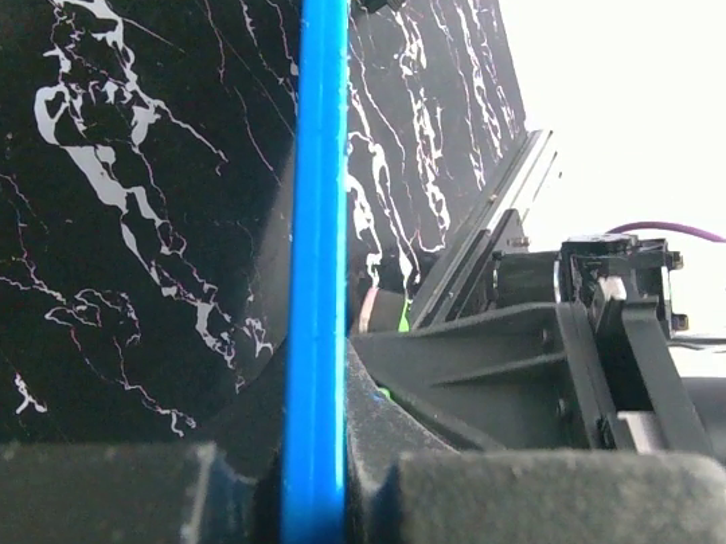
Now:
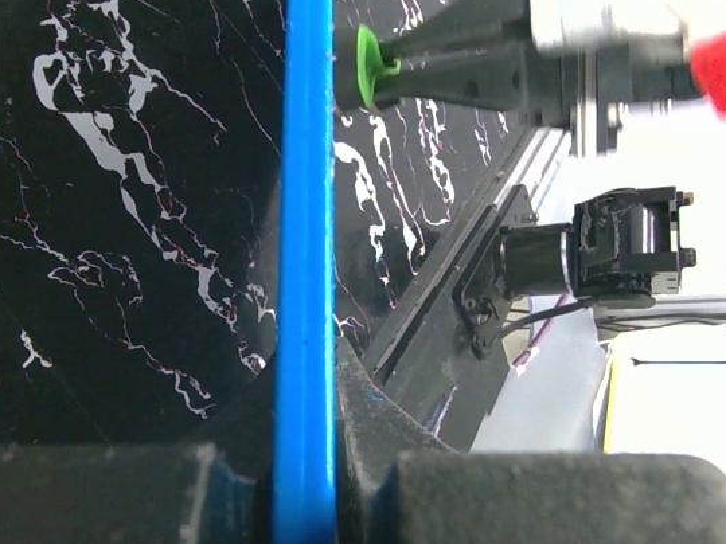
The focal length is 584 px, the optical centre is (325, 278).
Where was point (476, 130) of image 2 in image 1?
[471, 156]
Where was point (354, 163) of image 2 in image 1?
[353, 192]
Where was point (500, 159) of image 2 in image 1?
[493, 183]
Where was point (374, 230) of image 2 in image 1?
[371, 259]
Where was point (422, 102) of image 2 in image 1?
[421, 128]
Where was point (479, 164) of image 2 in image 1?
[473, 189]
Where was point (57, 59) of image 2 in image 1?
[59, 91]
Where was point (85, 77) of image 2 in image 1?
[87, 109]
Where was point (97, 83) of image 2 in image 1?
[99, 116]
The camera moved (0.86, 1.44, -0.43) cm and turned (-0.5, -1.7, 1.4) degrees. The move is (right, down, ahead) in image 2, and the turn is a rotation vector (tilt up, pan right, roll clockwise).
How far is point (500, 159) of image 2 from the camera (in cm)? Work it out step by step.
In image 1: (493, 183)
Lens distortion: small
With the camera's turn undone = (493, 183) rotated by (0.5, 1.7, -1.4) degrees = (510, 173)
Parallax in y = 173 - 159 = 14 px
Pixels from centre = 173 - 278 = -105 px
Depth = (focal length × move down - pixels from centre × move ahead) / parallax = (584 × 1.44 - (-105) × (-0.43)) / 14 = (840.96 - 45.15) / 14 = 795.81 / 14 = 56.8 cm
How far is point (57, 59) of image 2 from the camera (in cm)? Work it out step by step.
In image 1: (59, 91)
Lens distortion: small
With the camera's turn undone = (59, 91) rotated by (0.5, 1.7, -1.4) degrees = (74, 94)
Parallax in y = 94 - 59 = 35 px
Pixels from centre = 94 - 278 = -184 px
Depth = (focal length × move down - pixels from centre × move ahead) / parallax = (584 × 1.44 - (-184) × (-0.43)) / 35 = (840.96 - 79.12) / 35 = 761.84 / 35 = 21.8 cm
